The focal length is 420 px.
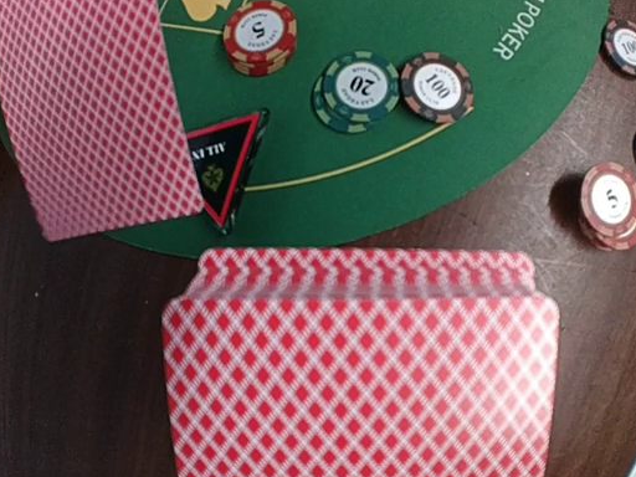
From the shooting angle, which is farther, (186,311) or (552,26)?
(552,26)

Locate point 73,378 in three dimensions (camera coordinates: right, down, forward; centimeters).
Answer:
(-16.1, 8.7, 23.2)

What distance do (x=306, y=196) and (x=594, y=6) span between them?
0.22 m

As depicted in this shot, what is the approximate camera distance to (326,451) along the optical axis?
0.06 metres

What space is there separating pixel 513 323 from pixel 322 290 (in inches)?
1.19

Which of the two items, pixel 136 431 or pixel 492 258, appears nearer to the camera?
pixel 492 258

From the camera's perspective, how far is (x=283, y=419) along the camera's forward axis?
60mm

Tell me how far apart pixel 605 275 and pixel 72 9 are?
0.27 meters

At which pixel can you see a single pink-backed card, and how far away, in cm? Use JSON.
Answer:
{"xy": [92, 90], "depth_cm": 9.5}

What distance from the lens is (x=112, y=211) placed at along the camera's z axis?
105mm

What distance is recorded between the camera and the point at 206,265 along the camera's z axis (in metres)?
0.07

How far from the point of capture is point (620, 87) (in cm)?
19.7

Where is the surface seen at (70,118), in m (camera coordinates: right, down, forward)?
(-0.067, -0.033, 0.097)

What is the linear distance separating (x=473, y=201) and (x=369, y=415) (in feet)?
0.56

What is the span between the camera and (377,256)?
7.2cm

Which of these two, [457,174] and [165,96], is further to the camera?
[457,174]

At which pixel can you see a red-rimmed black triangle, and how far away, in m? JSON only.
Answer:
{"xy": [222, 164], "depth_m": 0.208}

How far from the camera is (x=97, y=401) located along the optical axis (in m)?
0.23

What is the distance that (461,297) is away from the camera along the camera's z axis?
0.195ft
